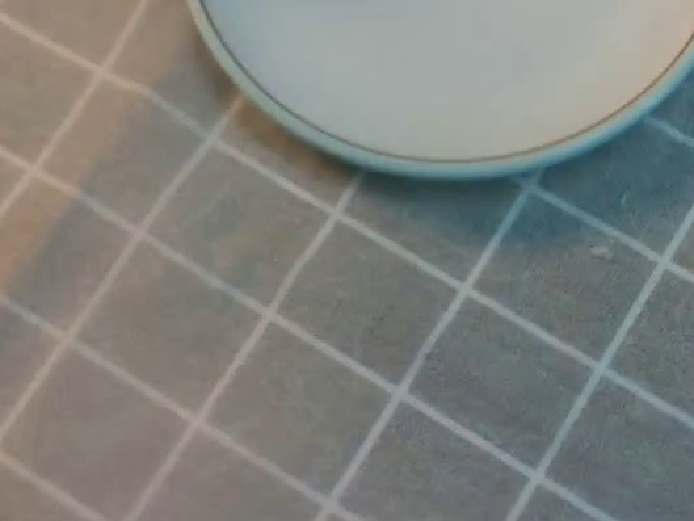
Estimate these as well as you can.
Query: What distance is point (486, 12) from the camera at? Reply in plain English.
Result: About 38.5 centimetres.
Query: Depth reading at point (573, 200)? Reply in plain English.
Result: Roughly 37.1 centimetres.
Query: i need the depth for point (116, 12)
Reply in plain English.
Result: Approximately 41.1 centimetres.
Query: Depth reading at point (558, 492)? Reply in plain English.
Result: Around 34.8 centimetres.
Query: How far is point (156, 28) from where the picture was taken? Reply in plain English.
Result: About 40.7 centimetres from the camera.
